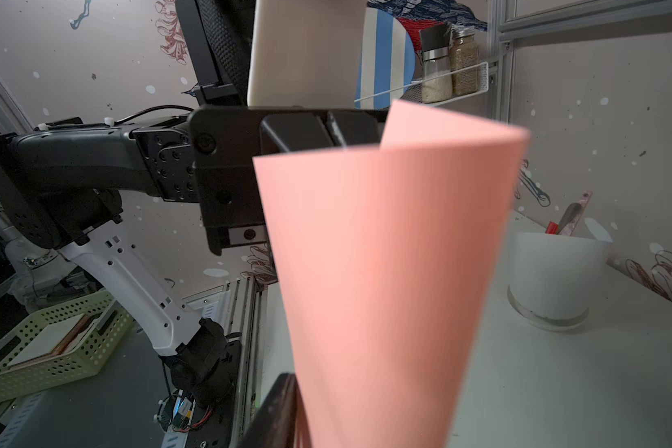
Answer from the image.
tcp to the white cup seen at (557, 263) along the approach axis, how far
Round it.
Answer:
0.27 m ahead.
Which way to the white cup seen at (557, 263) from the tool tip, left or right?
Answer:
Right, I think.
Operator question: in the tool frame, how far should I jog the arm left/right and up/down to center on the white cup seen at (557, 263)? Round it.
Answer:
It's 0.33 m right and 0.13 m down.
